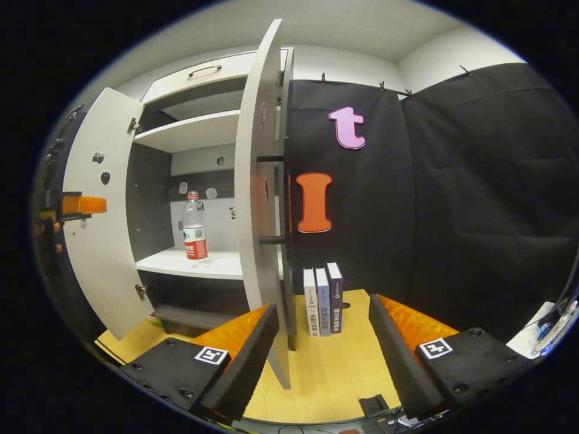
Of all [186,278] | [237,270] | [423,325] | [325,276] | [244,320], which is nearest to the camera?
[423,325]

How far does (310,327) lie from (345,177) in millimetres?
699

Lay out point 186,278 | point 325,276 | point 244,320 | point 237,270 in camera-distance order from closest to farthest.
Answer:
point 244,320 → point 237,270 → point 325,276 → point 186,278

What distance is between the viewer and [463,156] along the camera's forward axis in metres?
0.533

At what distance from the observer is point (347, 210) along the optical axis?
0.820 meters

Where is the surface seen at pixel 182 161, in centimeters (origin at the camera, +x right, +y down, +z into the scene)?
(-43.5, -24.7, 65.5)

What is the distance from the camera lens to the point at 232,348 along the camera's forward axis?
7.8 cm

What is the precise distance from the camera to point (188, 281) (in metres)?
0.715

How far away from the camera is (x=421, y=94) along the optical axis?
662 mm

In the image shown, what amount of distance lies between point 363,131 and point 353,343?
1.015m

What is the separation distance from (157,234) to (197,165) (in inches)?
12.83

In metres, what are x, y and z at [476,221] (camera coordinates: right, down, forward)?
(0.749, 0.014, 0.500)

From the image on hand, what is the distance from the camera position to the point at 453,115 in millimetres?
521

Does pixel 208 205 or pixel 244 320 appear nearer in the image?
pixel 244 320

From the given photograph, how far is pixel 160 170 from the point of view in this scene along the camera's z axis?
0.600 metres

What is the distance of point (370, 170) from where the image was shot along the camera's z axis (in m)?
0.809

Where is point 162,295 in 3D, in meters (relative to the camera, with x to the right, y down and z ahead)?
(-0.490, 0.320, 0.547)

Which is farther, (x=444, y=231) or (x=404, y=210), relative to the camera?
(x=404, y=210)

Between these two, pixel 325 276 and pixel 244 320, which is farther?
pixel 325 276

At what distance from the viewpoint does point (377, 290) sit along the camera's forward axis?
83.9 centimetres

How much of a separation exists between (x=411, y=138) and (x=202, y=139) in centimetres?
99.4

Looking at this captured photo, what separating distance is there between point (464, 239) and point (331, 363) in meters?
0.751

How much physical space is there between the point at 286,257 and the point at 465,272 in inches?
30.74
